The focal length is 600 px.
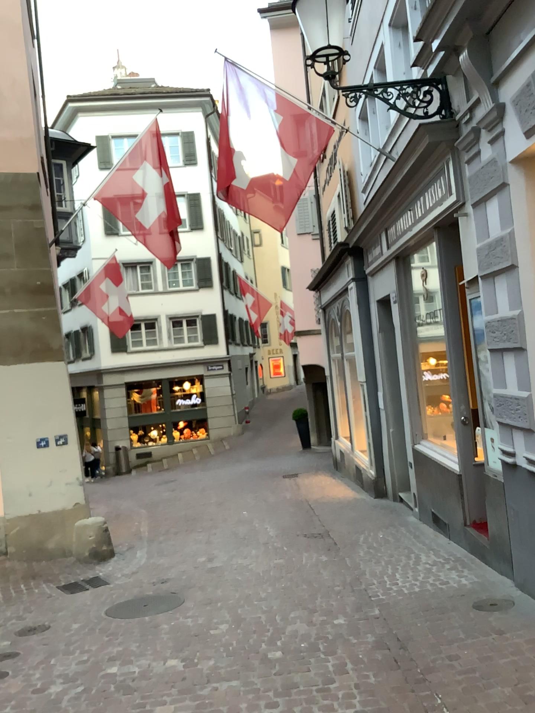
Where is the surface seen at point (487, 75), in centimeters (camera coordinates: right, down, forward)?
(148, -183, 400)

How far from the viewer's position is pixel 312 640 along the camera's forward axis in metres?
3.95

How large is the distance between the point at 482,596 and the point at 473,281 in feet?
7.62

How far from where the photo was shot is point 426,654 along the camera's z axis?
11.7 feet

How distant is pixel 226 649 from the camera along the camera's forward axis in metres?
3.94

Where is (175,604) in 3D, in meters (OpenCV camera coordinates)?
(-0.75, 2.11, 4.94)

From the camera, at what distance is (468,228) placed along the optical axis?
14.9 feet

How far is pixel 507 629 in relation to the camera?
3.79 metres

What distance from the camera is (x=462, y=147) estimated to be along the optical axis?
14.8 ft

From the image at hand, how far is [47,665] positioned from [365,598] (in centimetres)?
232

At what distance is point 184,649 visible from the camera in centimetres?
402

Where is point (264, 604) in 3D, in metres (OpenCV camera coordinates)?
(-0.01, 2.02, 4.73)

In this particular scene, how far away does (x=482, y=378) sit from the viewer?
15.4 ft

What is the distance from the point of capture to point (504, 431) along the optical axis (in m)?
4.43
